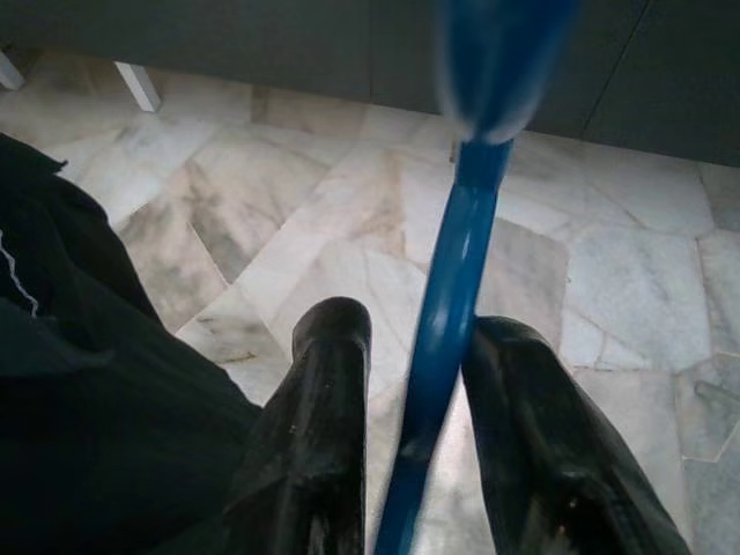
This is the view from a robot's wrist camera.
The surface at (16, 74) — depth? Maybe 122.8 centimetres.
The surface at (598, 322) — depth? Maybe 88.2 centimetres.
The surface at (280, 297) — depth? Maybe 92.1 centimetres.
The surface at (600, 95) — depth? Maybe 73.2 centimetres.
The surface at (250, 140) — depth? Maybe 112.0 centimetres.
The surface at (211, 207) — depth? Maybe 102.5 centimetres.
